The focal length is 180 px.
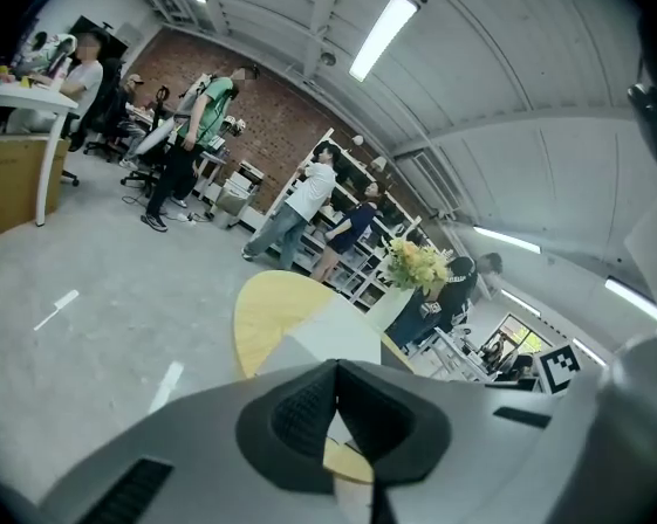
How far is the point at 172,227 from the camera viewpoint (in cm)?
146.5

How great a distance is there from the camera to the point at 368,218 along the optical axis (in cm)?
198.8

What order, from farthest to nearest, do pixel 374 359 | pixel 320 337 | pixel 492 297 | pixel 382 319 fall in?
pixel 492 297 > pixel 382 319 > pixel 374 359 > pixel 320 337

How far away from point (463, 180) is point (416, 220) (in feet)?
3.420

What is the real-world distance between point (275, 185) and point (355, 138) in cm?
147.2

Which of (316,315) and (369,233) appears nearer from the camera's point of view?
(316,315)

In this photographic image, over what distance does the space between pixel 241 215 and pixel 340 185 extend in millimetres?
1671

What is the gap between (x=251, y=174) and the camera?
2.421 metres

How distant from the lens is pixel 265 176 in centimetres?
276.3

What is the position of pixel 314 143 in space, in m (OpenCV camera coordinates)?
(-0.246, -2.042, 2.743)

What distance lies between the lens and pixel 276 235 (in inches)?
78.65

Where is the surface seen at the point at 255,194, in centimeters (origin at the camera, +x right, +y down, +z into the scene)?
(-122.7, -115.2, 281.3)

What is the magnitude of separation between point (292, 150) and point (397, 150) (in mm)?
1840

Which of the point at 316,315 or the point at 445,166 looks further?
the point at 445,166

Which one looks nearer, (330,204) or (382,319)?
(382,319)

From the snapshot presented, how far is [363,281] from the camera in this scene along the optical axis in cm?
308.6

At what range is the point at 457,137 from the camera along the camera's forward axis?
1.574 metres

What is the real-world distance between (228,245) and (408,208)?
3202mm

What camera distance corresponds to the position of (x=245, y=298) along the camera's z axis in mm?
299

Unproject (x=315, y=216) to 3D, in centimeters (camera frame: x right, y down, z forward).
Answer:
(-19.6, -68.8, 265.6)

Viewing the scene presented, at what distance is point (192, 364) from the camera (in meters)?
0.674

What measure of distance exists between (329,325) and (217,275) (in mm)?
1503

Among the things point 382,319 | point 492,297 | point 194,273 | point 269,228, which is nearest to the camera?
point 382,319
